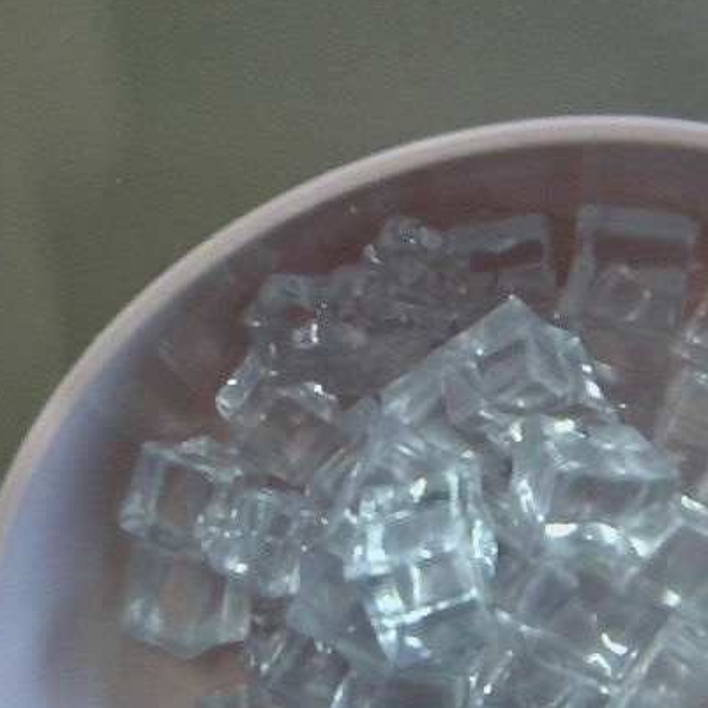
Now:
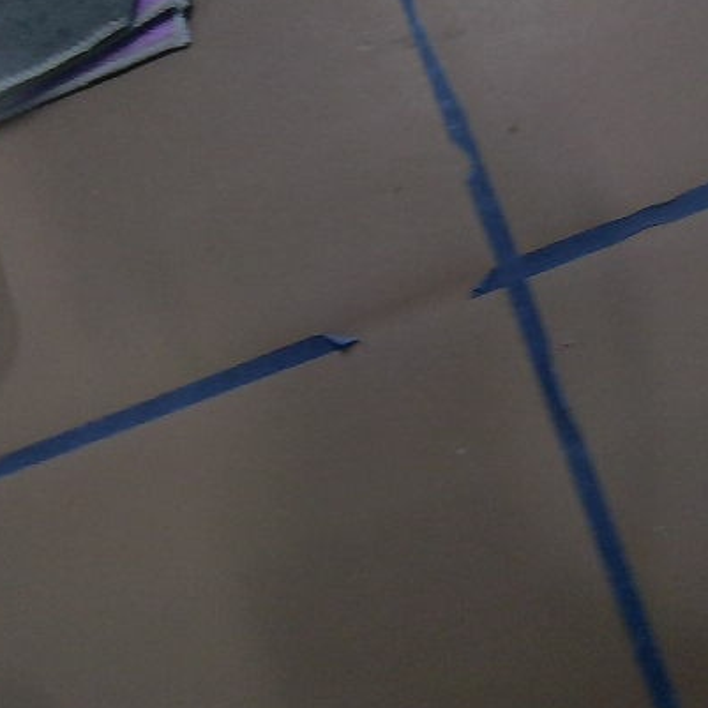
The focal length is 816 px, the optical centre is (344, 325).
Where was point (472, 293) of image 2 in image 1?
out of view
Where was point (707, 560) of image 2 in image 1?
out of view
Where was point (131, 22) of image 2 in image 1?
out of view
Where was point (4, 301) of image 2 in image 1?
out of view
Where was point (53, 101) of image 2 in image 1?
out of view
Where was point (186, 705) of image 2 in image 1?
out of view
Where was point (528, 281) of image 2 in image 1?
out of view
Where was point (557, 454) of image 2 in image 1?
out of view
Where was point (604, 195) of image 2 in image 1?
out of view
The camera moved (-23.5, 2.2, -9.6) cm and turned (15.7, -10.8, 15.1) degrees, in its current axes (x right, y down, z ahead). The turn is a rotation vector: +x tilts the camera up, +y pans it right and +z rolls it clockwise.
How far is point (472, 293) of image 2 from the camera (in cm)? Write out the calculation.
Same point in image 1: out of view, so can't triangulate
Depth ~ 35.3 cm
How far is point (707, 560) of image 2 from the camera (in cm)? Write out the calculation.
Same point in image 1: out of view, so can't triangulate
Depth ~ 33.1 cm
